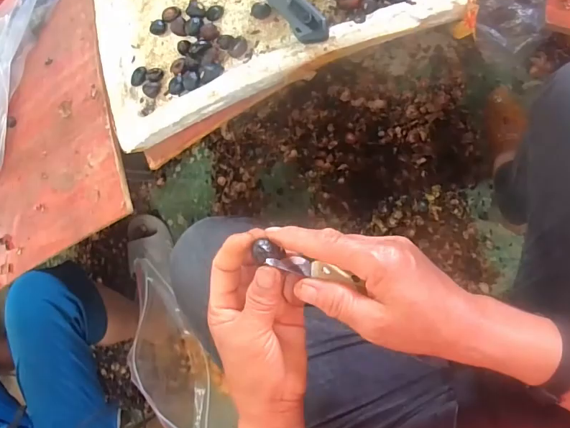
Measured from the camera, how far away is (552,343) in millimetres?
253

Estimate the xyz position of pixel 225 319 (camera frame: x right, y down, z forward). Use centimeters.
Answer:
(-4.5, 7.5, 31.4)

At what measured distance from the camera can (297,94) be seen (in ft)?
2.86

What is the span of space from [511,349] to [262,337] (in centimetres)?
17.1

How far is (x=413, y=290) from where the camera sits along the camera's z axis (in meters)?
0.26

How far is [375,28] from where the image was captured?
1.392ft

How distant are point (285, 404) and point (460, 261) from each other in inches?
21.72

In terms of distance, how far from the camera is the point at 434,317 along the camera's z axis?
25.9cm

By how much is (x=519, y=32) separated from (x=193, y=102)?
0.57 metres

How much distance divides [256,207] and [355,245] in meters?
0.65

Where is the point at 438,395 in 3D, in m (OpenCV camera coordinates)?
(0.150, 0.179, 0.393)

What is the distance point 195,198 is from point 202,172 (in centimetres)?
6.2

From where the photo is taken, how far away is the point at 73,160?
0.56m

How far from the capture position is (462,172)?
0.77 metres

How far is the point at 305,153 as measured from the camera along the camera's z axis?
879 millimetres

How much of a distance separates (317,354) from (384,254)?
20.5 centimetres

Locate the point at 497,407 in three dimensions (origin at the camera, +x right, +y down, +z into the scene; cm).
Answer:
(18.0, 16.4, 32.1)

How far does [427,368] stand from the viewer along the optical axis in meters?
0.46
